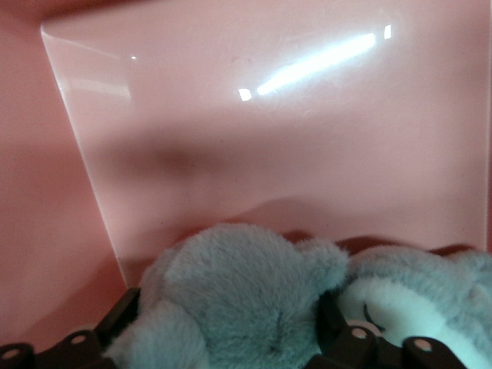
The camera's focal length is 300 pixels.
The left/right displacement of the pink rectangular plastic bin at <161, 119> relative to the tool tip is 3.5 cm to the left.
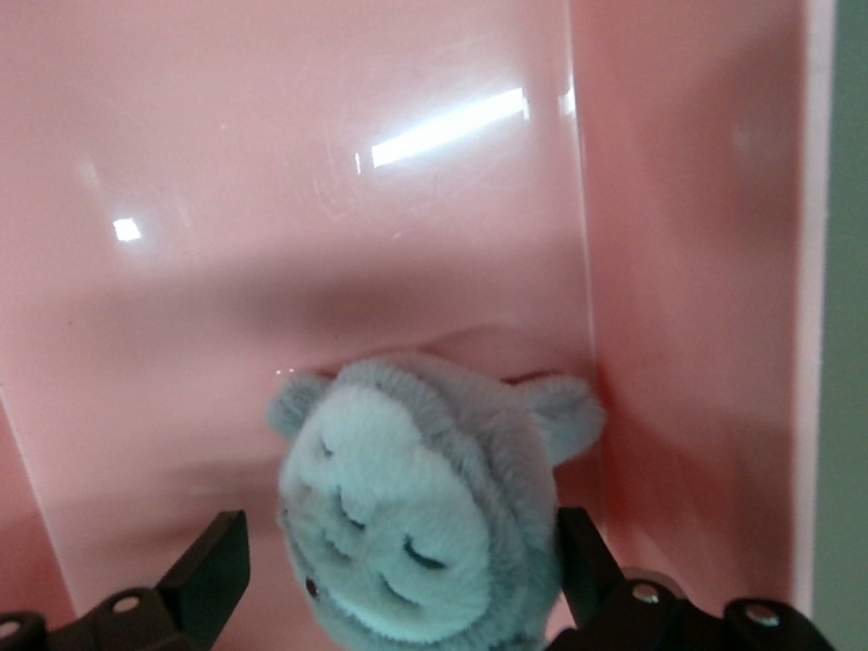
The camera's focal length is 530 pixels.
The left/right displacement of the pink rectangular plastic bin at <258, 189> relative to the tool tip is 4.8 cm to the left.
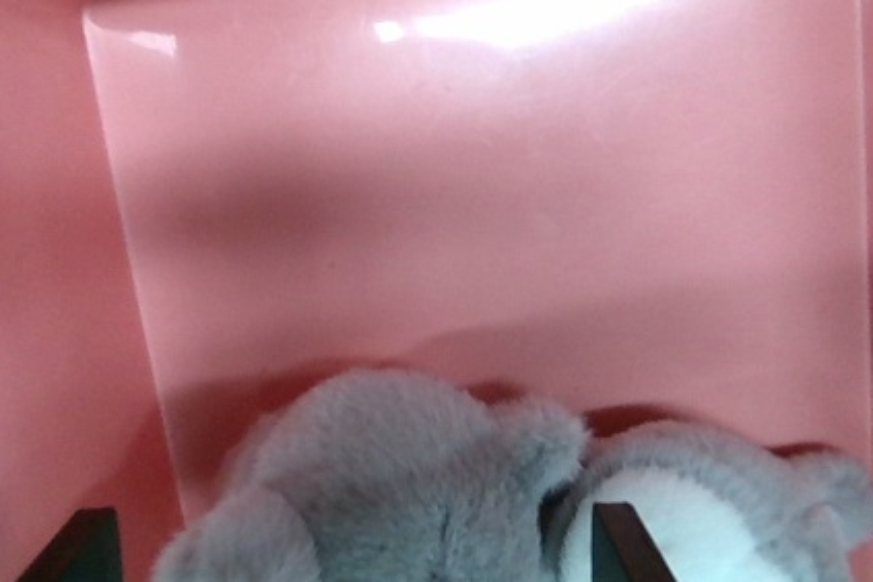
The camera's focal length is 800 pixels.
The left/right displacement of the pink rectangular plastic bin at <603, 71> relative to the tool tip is 6.6 cm to the right.
